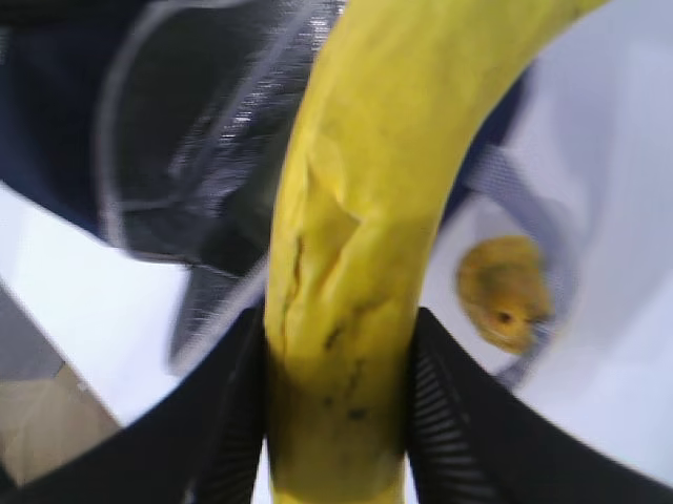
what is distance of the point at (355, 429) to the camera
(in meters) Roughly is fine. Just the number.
0.10

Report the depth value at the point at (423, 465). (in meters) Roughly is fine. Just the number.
0.10

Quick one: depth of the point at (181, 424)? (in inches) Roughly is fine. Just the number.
3

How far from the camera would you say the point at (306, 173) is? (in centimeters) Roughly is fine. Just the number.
9

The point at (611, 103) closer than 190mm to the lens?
No

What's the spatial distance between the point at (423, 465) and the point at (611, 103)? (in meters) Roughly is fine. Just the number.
0.35

